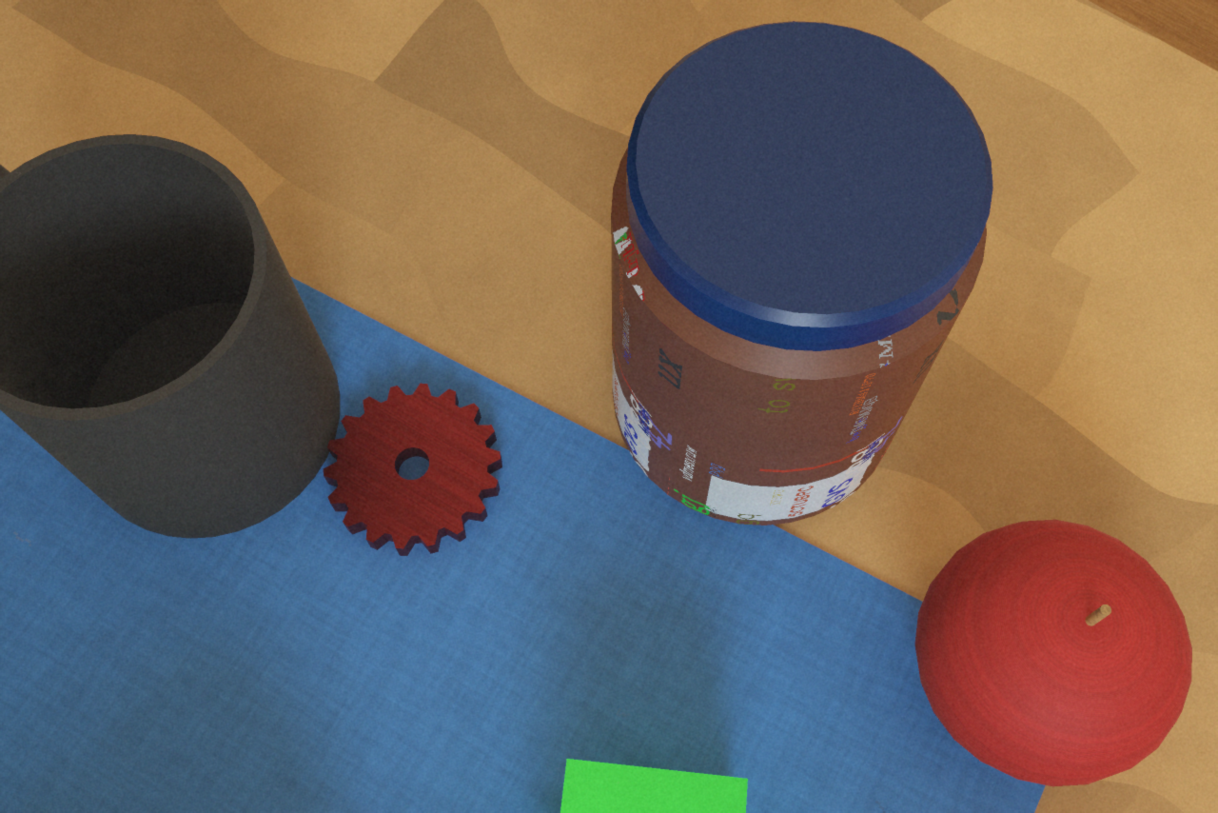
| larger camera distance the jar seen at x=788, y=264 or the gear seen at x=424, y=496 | the gear |
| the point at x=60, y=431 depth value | 29.5 cm |
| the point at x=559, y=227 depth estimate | 41.3 cm |
